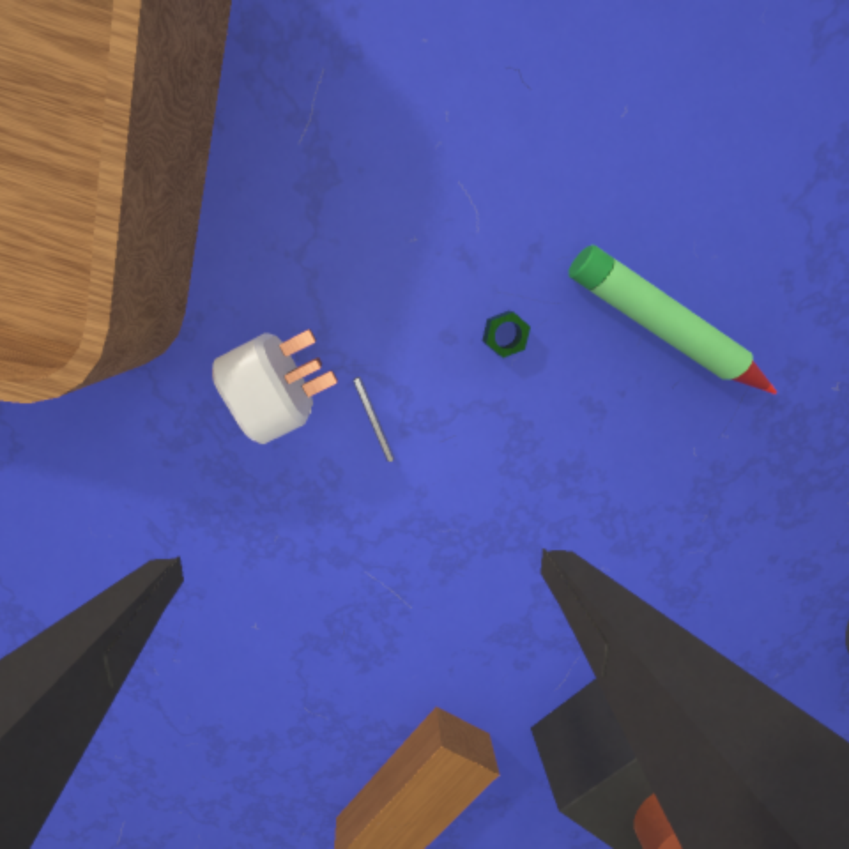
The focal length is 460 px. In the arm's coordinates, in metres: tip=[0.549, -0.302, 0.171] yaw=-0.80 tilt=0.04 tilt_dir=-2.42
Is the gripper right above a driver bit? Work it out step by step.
Driver bit: pixel (374, 418)
Where the gripper would land: (369, 417)
Gap right in the image ≈ 0.003 m
Gap up in the image ≈ 0.000 m
Image right, in the arm's axes = (cos(yaw), sin(yaw)) = (cos(-0.80), sin(-0.80)) = (0.697, -0.717)
Image up, in the arm's axes = (-sin(yaw), cos(yaw)) = (0.717, 0.697)
Move = gap right * image right + gap up * image up = 0.003 * (0.697, -0.717) + 0.000 * (0.717, 0.697) = (0.002, -0.002) m
New position = tip + move = (0.549, -0.302) + (0.002, -0.002) = (0.551, -0.304) m
Distance to move = sqrt(0.002^2 + (-0.002)^2) = 0.003 m
Lined up (within 0.02 m)? 0.003 < 0.02, so yes
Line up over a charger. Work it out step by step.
Charger: pixel (269, 384)
Where the gripper would land: (369, 417)
Gap right in the image ≈ -0.041 m
Gap up in the image ≈ 0.028 m
Image right, in the arm's axes = (cos(yaw), sin(yaw)) = (cos(-0.80), sin(-0.80)) = (0.697, -0.717)
Image up, in the arm's axes = (-sin(yaw), cos(yaw)) = (0.717, 0.697)
Move = gap right * image right + gap up * image up = -0.041 * (0.697, -0.717) + 0.028 * (0.717, 0.697) = (-0.009, 0.049) m
New position = tip + move = (0.549, -0.302) + (-0.009, 0.049) = (0.540, -0.253) m
Distance to move = sqrt((-0.009)^2 + 0.049^2) = 0.050 m
Lined up already (within 0.02 m)? 0.050 >= 0.02, so no
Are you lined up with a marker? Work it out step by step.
Marker: pixel (665, 317)
Where the gripper would land: (369, 417)
Gap right in the image ≈ 0.139 m
Gap up in the image ≈ 0.051 m
Image right, in the arm's axes = (cos(yaw), sin(yaw)) = (cos(-0.80), sin(-0.80)) = (0.697, -0.717)
Image up, in the arm's axes = (-sin(yaw), cos(yaw)) = (0.717, 0.697)
Move = gap right * image right + gap up * image up = 0.139 * (0.697, -0.717) + 0.051 * (0.717, 0.697) = (0.133, -0.064) m
New position = tip + move = (0.549, -0.302) + (0.133, -0.064) = (0.682, -0.366) m
Distance to move = sqrt(0.133^2 + (-0.064)^2) = 0.148 m
Lined up (within 0.02 m)? 0.148 >= 0.02, so no
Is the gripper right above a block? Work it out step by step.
Block: pixel (420, 786)
Where the gripper would land: (369, 417)
Gap right in the image ≈ 0.027 m
Gap up in the image ≈ -0.235 m
Image right, in the arm's axes = (cos(yaw), sin(yaw)) = (cos(-0.80), sin(-0.80)) = (0.697, -0.717)
Image up, in the arm's axes = (-sin(yaw), cos(yaw)) = (0.717, 0.697)
Move = gap right * image right + gap up * image up = 0.027 * (0.697, -0.717) + (-0.235) * (0.717, 0.697) = (-0.150, -0.183) m
New position = tip + move = (0.549, -0.302) + (-0.150, -0.183) = (0.399, -0.485) m
Distance to move = sqrt((-0.150)^2 + (-0.183)^2) = 0.237 m
Lined up (within 0.02 m)? 0.237 >= 0.02, so no
